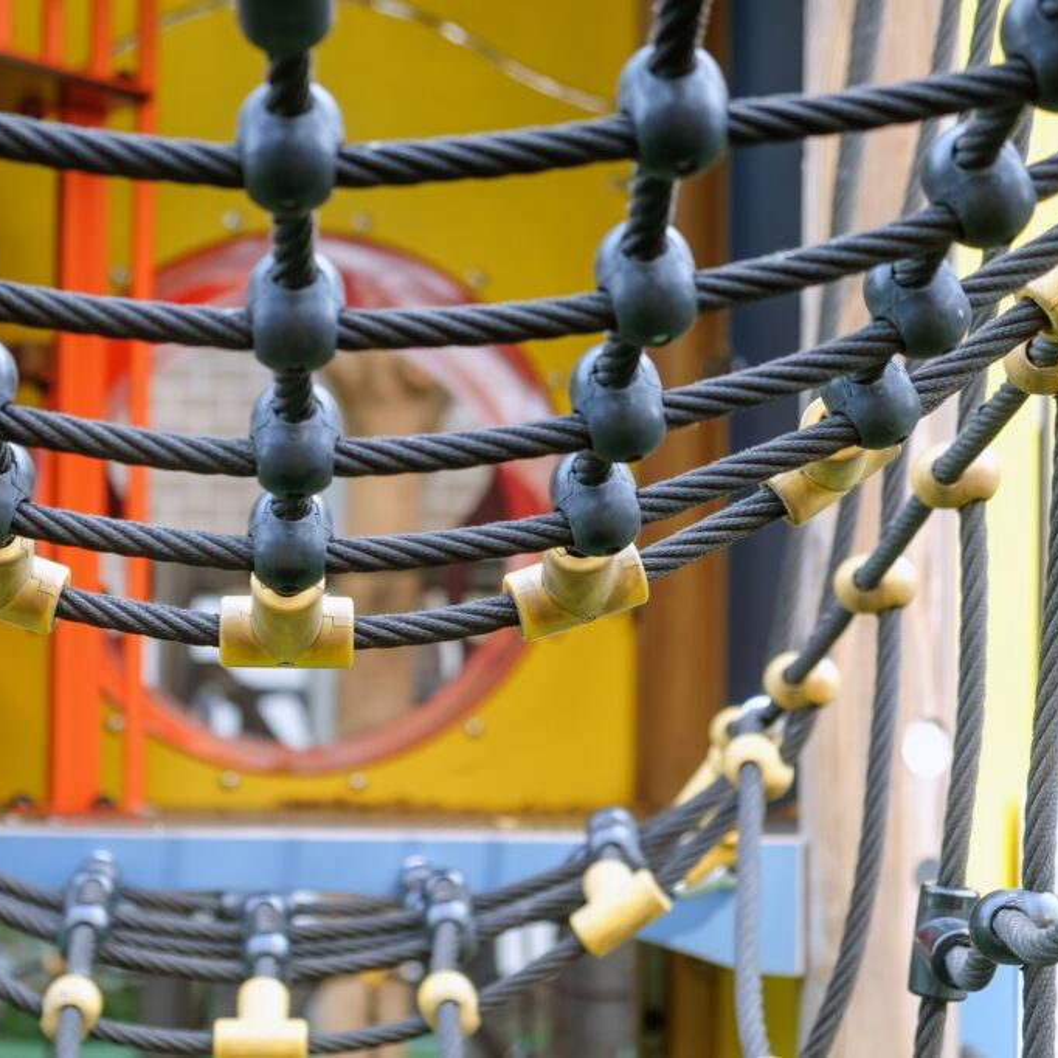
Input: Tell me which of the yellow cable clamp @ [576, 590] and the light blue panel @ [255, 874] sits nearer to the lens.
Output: The yellow cable clamp is nearer.
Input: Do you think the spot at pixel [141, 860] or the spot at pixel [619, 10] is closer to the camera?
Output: Going with the spot at pixel [141, 860].
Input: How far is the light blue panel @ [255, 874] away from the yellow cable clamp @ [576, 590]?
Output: approx 0.7 m
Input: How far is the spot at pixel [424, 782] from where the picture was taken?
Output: I'd say 2.7 m.
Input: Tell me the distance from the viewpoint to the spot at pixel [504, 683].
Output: Its depth is about 2.7 m.
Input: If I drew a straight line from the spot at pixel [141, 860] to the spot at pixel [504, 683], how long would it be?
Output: I'd say 0.7 m.
